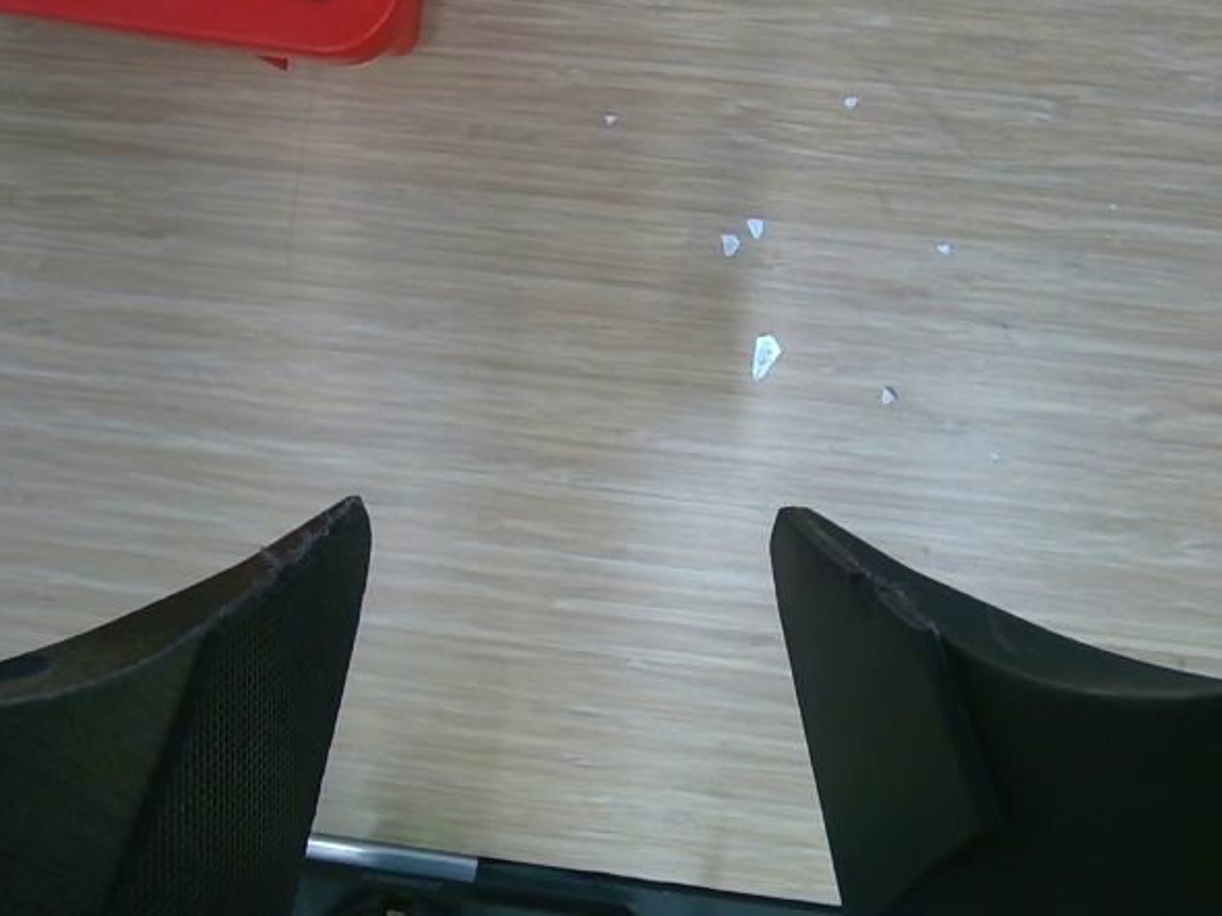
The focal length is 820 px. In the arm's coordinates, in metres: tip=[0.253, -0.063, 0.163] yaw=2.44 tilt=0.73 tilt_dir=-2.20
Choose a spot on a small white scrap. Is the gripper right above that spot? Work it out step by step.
Small white scrap: pixel (766, 348)
Spot straight below the gripper: (608, 412)
Offset right in the image ≈ 0.056 m
Offset up in the image ≈ 0.024 m
Image right, in the arm's axes = (cos(yaw), sin(yaw)) = (cos(2.44), sin(2.44)) = (-0.764, 0.645)
Image up, in the arm's axes = (-sin(yaw), cos(yaw)) = (-0.645, -0.764)
Move = offset right × image right + offset up × image up = 0.056 × (-0.764, 0.645) + 0.024 × (-0.645, -0.764) = (-0.058, 0.018) m
New position = tip + move = (0.253, -0.063) + (-0.058, 0.018) = (0.195, -0.045) m
Length of the move = √((-0.058)² + 0.018²) = 0.061 m
Lined up (within 0.02 m)? 0.061 ≥ 0.02, so no
